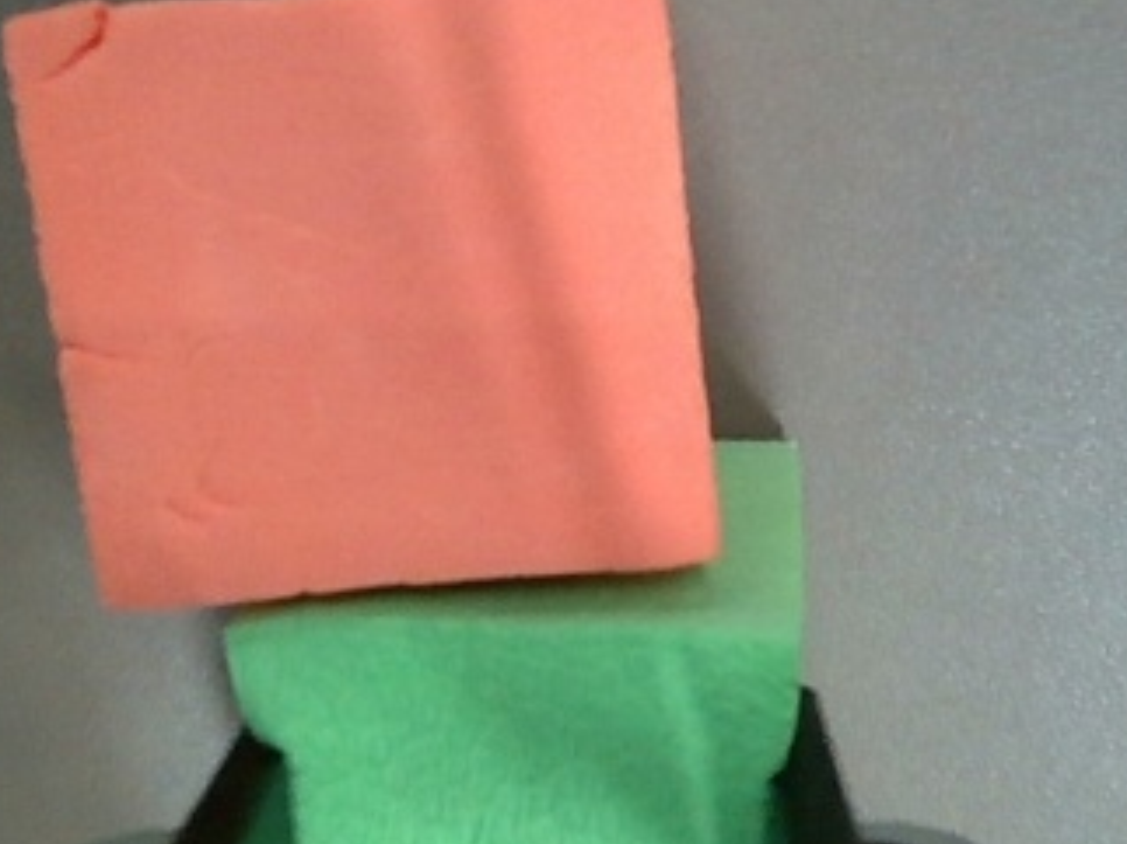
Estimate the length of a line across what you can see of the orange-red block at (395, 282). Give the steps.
Actual size: about 6.0 cm
Edges: (55, 315), (689, 255)
Apparent size = sqrt((689 - 55)^2 + (315 - 255)^2) = 637 px
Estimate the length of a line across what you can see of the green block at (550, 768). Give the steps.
Actual size: about 4.8 cm
Edges: (288, 768), (775, 768)
Apparent size = 775 - 288 = 487 px
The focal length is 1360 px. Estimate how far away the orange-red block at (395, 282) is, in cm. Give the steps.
Depth = focal length * actual size / apparent size = 1360 * 6.0 / 637 = 12.8 cm
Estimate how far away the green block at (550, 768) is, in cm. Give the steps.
Depth = focal length * actual size / apparent size = 1360 * 4.8 / 487 = 13.4 cm
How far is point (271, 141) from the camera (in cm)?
12.6
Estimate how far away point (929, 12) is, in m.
0.18
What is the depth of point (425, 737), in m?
0.13
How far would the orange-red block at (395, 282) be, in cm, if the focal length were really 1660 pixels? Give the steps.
Depth = focal length * actual size / apparent size = 1660 * 6.0 / 637 = 15.6 cm
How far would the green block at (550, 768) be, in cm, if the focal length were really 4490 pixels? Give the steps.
Depth = focal length * actual size / apparent size = 4490 * 4.8 / 487 = 44.3 cm
